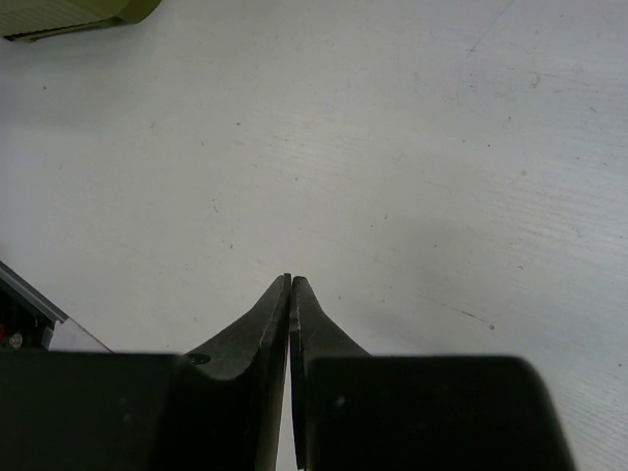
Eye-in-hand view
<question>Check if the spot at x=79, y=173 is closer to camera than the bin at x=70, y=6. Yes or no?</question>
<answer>No</answer>
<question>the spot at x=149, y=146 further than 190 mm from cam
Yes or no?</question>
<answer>Yes</answer>
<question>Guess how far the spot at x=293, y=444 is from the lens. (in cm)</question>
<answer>6 cm</answer>
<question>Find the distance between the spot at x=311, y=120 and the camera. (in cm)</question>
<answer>28 cm</answer>
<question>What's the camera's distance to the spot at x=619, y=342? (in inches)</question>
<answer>7 in</answer>
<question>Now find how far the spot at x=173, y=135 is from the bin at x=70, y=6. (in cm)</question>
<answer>15 cm</answer>
